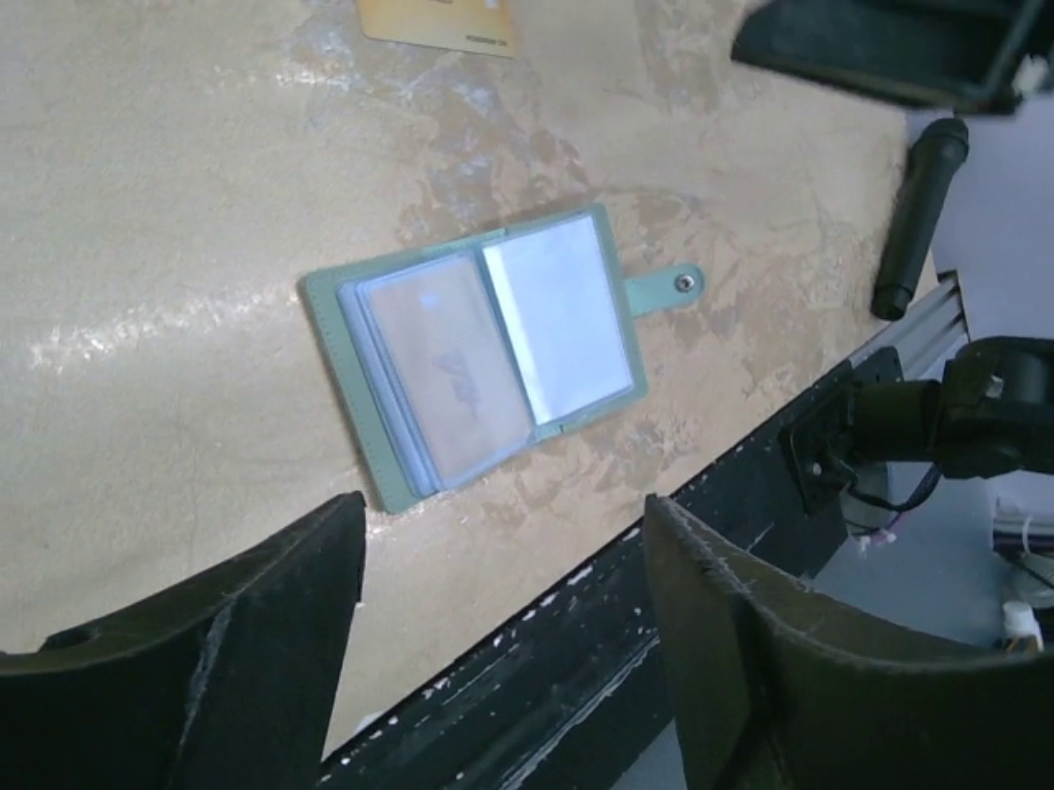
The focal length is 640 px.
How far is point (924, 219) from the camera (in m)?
0.583
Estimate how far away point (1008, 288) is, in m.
0.659
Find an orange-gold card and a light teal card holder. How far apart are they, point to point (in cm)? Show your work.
Orange-gold card: pixel (470, 25), depth ≈ 30.9 cm
Light teal card holder: pixel (404, 473), depth ≈ 26.8 cm
Difference across the image ≈ 21.3 cm
Depth difference = 30.9 - 26.8 = 4.1 cm
Straight-line distance = sqrt(difference across the image^2 + depth difference^2) = sqrt(21.3^2 + 4.1^2) = 21.7 cm
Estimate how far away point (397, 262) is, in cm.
27.6
